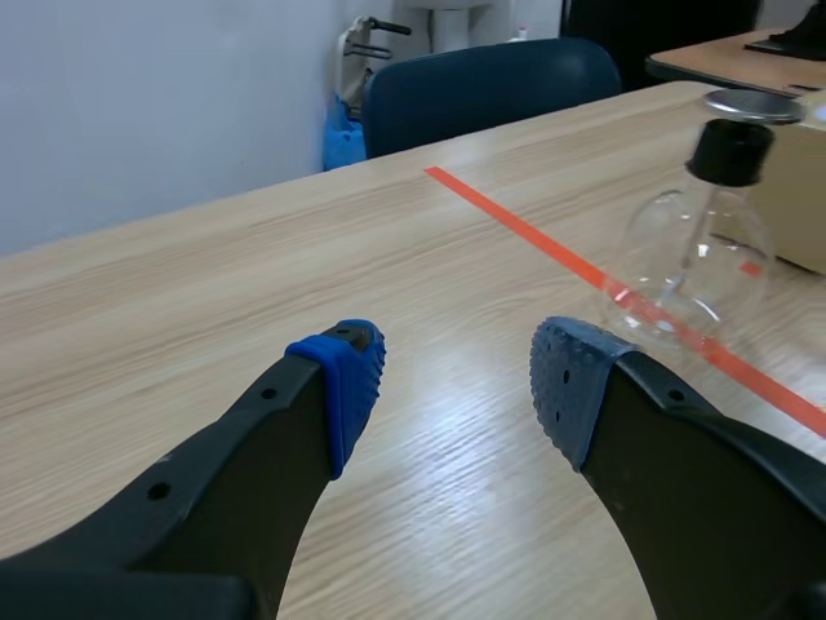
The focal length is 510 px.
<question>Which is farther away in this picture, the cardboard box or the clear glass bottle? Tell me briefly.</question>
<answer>Looks like the cardboard box.</answer>
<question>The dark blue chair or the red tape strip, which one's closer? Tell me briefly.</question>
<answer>The red tape strip, it seems.</answer>
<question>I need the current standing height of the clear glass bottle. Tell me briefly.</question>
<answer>Its top is 14.1 cm up.</answer>
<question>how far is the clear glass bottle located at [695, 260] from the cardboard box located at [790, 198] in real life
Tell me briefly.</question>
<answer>My estimate is 17.0 cm.</answer>
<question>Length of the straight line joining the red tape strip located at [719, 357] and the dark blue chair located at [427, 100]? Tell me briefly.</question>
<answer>It comes to 49.8 cm.</answer>
